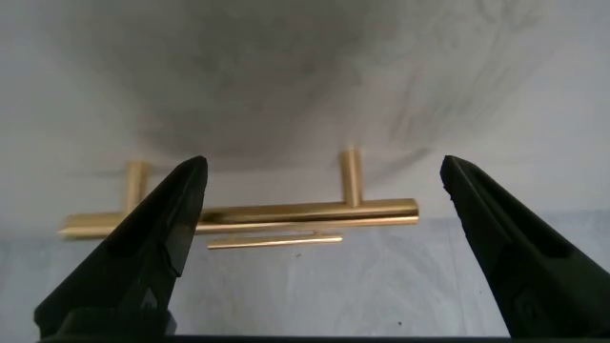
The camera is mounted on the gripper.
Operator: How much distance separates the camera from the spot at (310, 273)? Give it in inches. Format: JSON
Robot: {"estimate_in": 20.4}
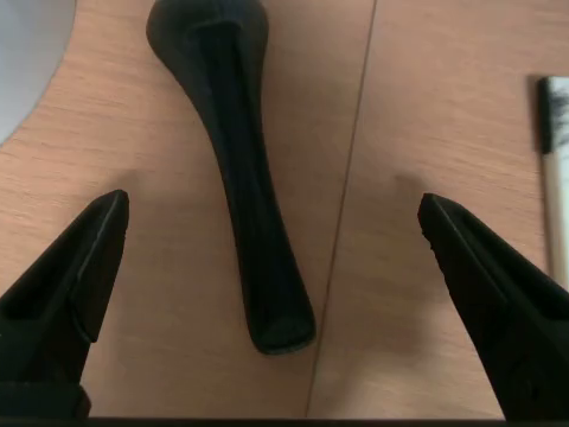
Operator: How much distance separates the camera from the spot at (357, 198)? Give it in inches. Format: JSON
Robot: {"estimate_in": 5.8}
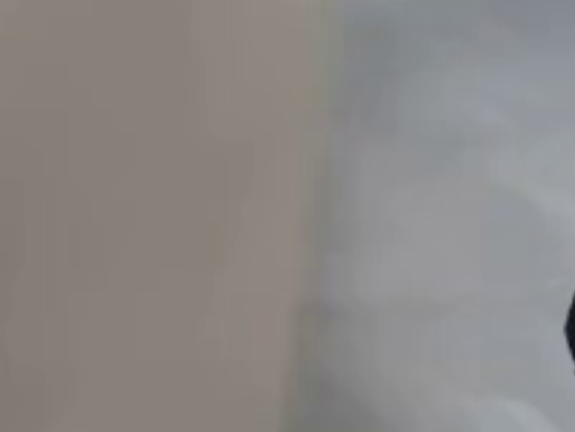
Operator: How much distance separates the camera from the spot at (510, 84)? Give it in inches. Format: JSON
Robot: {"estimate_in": 28.8}
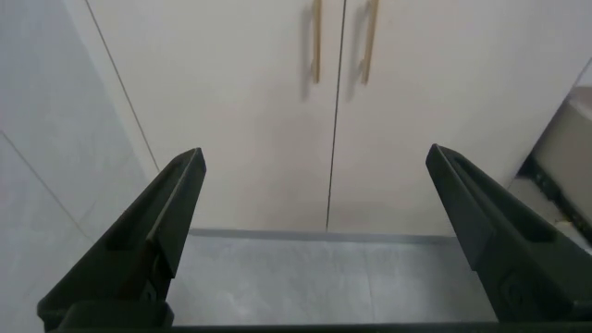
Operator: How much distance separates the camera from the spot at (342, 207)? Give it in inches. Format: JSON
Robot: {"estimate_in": 29.2}
